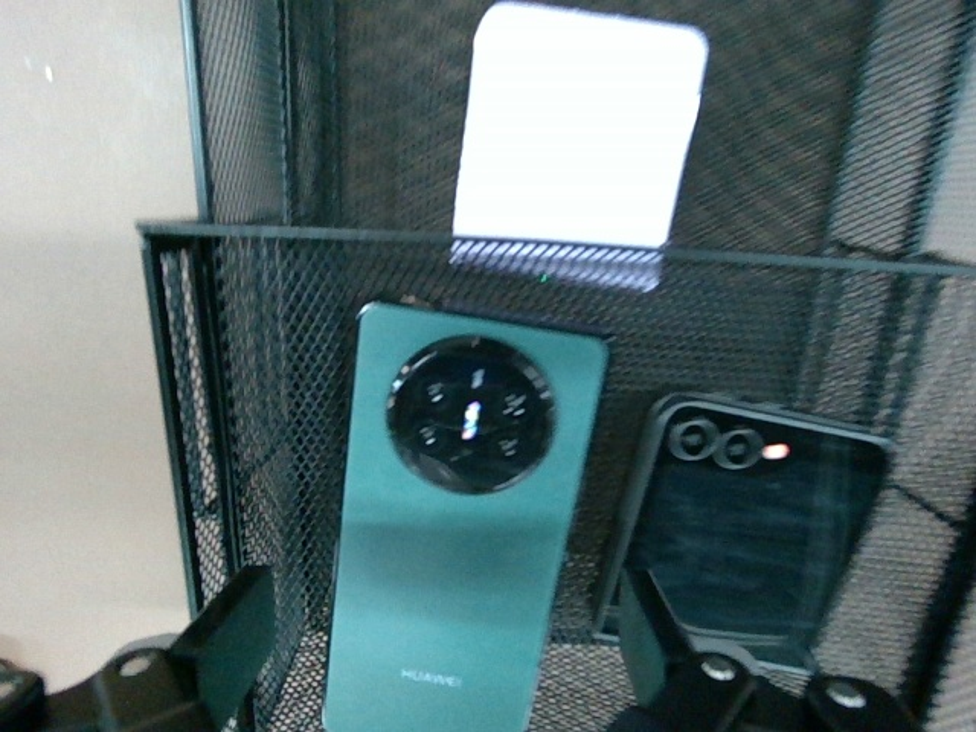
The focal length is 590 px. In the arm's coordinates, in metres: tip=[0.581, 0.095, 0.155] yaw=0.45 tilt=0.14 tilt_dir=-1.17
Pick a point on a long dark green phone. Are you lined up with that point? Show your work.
Long dark green phone: pixel (465, 520)
Spot straight below the gripper: (456, 552)
Gap right in the picture: about 0.003 m
Gap up in the picture: about 0.011 m
Picture right, in the arm's axes = (cos(yaw), sin(yaw)) = (cos(0.45), sin(0.45)) = (0.900, 0.435)
Picture up, in the arm's axes = (-sin(yaw), cos(yaw)) = (-0.435, 0.900)
Move = gap right * picture right + gap up * picture up = 0.003 * (0.900, 0.435) + 0.011 * (-0.435, 0.900) = (-0.002, 0.011) m
Goal = tip + move = (0.581, 0.095) + (-0.002, 0.011) = (0.579, 0.106) m
Distance to move = sqrt((-0.002)^2 + 0.011^2) = 0.011 m
Lined up (within 0.02 m)? 0.011 < 0.02, so yes
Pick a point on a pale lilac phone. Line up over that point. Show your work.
Pale lilac phone: pixel (580, 128)
Spot straight below the gripper: (456, 552)
Gap right in the picture: about 0.042 m
Gap up in the picture: about 0.126 m
Picture right, in the arm's axes = (cos(yaw), sin(yaw)) = (cos(0.45), sin(0.45)) = (0.900, 0.435)
Picture up, in the arm's axes = (-sin(yaw), cos(yaw)) = (-0.435, 0.900)
Move = gap right * picture right + gap up * picture up = 0.042 * (0.900, 0.435) + 0.126 * (-0.435, 0.900) = (-0.017, 0.132) m
Goal = tip + move = (0.581, 0.095) + (-0.017, 0.132) = (0.564, 0.227) m
Distance to move = sqrt((-0.017)^2 + 0.132^2) = 0.133 m
Lined up already (within 0.02 m)? 0.133 >= 0.02, so no
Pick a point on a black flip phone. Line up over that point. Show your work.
Black flip phone: pixel (755, 526)
Spot straight below the gripper: (456, 552)
Gap right in the picture: about 0.090 m
Gap up in the picture: about 0.009 m
Picture right, in the arm's axes = (cos(yaw), sin(yaw)) = (cos(0.45), sin(0.45)) = (0.900, 0.435)
Picture up, in the arm's axes = (-sin(yaw), cos(yaw)) = (-0.435, 0.900)
Move = gap right * picture right + gap up * picture up = 0.090 * (0.900, 0.435) + 0.009 * (-0.435, 0.900) = (0.077, 0.047) m
Goal = tip + move = (0.581, 0.095) + (0.077, 0.047) = (0.658, 0.142) m
Distance to move = sqrt(0.077^2 + 0.047^2) = 0.090 m
Lined up already (within 0.02 m)? 0.090 >= 0.02, so no
